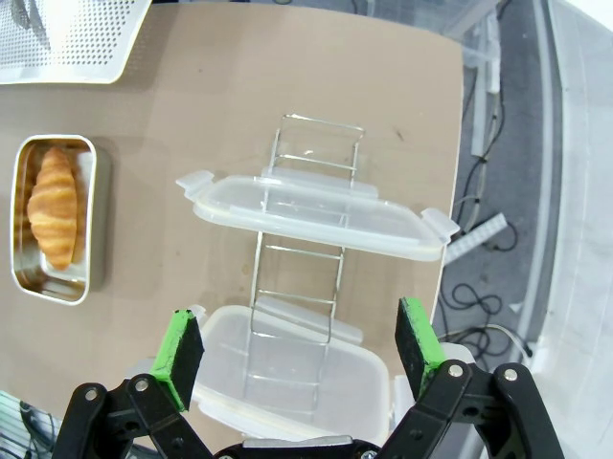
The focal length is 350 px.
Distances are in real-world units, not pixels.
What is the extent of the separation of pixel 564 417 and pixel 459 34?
56.69 inches

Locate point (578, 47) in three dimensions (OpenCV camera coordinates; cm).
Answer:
(121.5, -84.9, 103.1)

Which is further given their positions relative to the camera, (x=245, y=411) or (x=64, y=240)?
(x=64, y=240)

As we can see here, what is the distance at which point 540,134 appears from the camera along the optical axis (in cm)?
127.2

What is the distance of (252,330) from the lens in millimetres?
382

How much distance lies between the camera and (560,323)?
1.168m

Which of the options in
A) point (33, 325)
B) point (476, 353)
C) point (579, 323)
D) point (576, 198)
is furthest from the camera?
point (476, 353)

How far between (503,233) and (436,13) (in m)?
0.977

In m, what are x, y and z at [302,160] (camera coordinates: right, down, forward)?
(-0.004, -0.082, 0.365)

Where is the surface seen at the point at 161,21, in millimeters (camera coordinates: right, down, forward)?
(-176, -263, 342)

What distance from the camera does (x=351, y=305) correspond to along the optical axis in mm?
384

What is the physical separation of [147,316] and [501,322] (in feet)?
4.852

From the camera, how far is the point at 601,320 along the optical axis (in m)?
0.931

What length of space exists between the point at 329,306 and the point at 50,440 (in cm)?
71.8

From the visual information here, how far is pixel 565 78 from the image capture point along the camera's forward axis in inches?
45.84

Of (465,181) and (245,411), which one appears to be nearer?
(245,411)

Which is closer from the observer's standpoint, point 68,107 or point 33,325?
point 68,107

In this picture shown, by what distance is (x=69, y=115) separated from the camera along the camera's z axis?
1.146 ft

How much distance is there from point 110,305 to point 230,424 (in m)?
0.244

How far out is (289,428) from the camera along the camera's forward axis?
23.2 centimetres

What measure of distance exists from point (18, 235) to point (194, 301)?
241mm

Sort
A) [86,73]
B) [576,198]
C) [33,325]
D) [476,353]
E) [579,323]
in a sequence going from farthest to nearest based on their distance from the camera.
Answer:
[476,353]
[576,198]
[579,323]
[33,325]
[86,73]

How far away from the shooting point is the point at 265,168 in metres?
0.367
